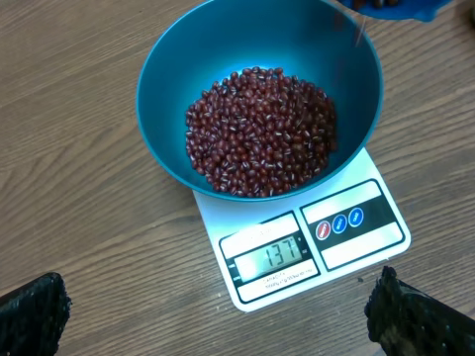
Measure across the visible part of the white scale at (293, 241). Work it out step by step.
Real size ≈ 15.3 cm
Edge pixels: (214, 254), (388, 191)
Apparent size = sqrt((388 - 214)^2 + (254 - 191)^2) = 185 px
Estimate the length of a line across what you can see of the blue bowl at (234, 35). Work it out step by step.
Real size ≈ 16.5 cm
Edge pixels: (137, 100), (382, 100)
Apparent size = 382 - 137 = 245 px
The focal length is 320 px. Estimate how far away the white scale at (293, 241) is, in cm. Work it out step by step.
Depth = focal length * real size / apparent size = 320 * 15.3 / 185 = 26.5 cm
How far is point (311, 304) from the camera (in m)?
0.26
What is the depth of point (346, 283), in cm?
26.4
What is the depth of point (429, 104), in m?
0.30
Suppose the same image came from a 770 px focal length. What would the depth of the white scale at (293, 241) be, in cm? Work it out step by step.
Depth = focal length * real size / apparent size = 770 * 15.3 / 185 = 63.7 cm
